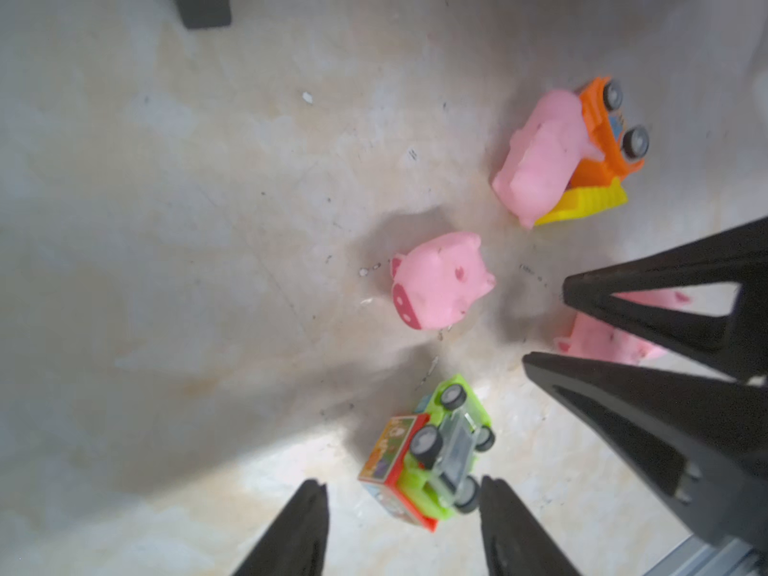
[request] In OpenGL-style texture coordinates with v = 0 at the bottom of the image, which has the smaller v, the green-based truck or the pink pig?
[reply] The green-based truck.
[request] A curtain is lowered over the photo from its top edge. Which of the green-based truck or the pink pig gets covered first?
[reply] The pink pig.
